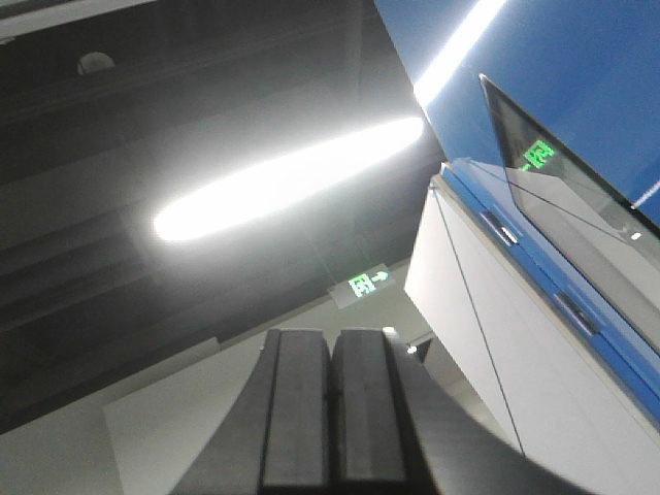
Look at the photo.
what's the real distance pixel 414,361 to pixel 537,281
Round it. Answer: Roughly 115cm.
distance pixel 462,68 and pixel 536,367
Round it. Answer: Roughly 77cm.
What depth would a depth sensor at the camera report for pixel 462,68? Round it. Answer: Roughly 109cm.
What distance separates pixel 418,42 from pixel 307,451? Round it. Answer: Roughly 120cm.
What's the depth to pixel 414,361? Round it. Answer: Roughly 11cm.
